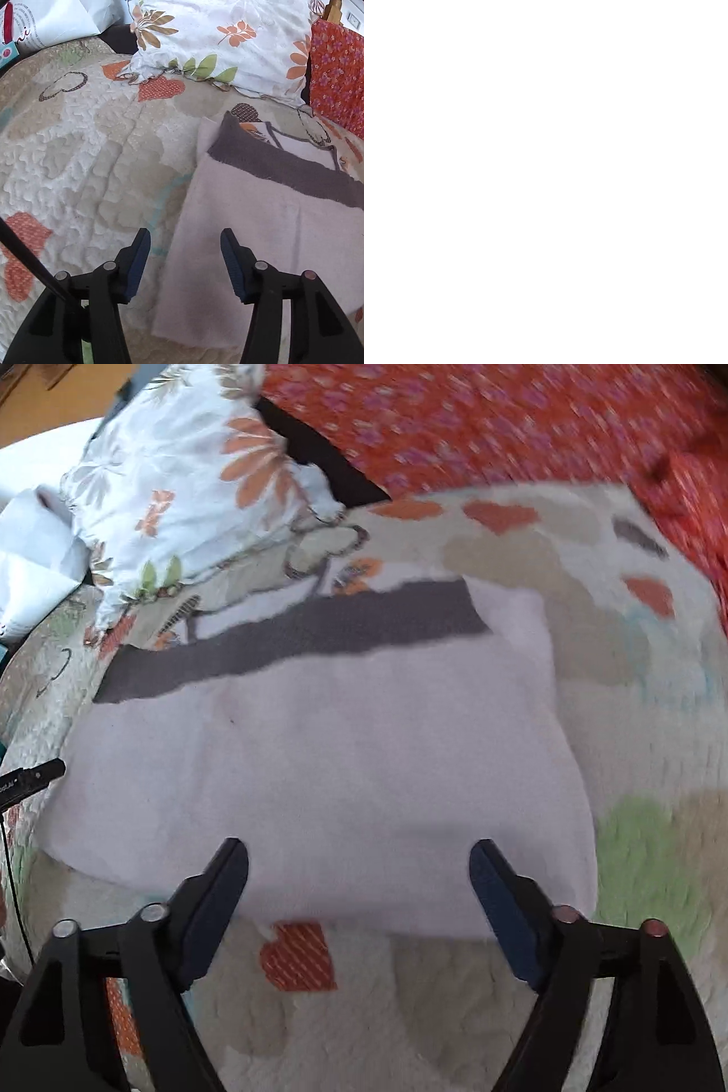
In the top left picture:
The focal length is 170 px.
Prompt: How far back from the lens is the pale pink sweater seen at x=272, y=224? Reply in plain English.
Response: Looking through the camera, the pale pink sweater seen at x=272, y=224 is about 14.2 cm away.

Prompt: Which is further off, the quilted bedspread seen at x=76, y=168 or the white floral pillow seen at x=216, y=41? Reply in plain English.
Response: Between the quilted bedspread seen at x=76, y=168 and the white floral pillow seen at x=216, y=41, the greater distance from the camera belongs to the white floral pillow.

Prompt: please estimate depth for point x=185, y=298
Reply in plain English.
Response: The estimated depth of point x=185, y=298 from the camera is 10.5 cm.

